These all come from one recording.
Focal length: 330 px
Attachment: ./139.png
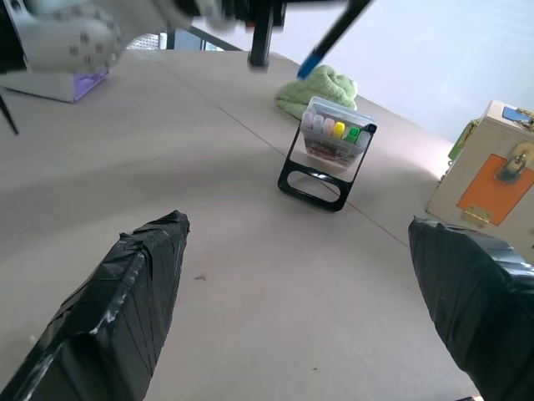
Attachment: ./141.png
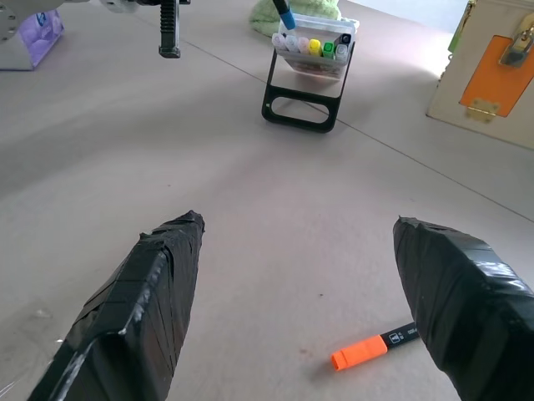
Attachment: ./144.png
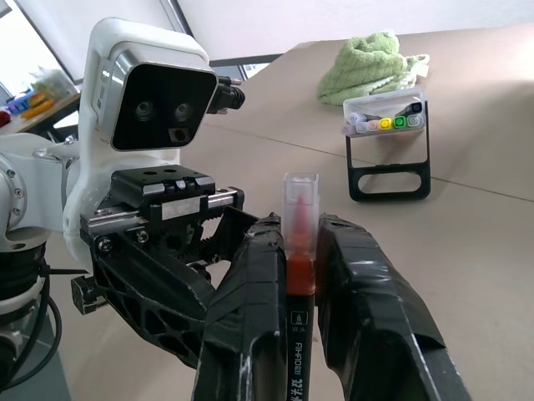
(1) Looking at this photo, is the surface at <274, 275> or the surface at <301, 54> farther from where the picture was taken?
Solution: the surface at <301, 54>
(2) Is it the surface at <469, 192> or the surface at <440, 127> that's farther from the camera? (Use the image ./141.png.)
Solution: the surface at <440, 127>
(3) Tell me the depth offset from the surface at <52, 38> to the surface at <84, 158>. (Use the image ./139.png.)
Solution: 125 mm
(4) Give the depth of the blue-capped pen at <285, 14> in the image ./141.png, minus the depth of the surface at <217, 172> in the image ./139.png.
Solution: -88 mm
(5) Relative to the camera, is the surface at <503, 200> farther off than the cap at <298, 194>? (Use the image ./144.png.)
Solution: yes
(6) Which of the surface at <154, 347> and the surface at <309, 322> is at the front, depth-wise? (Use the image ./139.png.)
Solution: the surface at <154, 347>
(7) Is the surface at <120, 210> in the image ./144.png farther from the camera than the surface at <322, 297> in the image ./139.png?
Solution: no
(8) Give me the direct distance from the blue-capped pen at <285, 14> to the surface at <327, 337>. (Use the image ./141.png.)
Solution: 260 mm
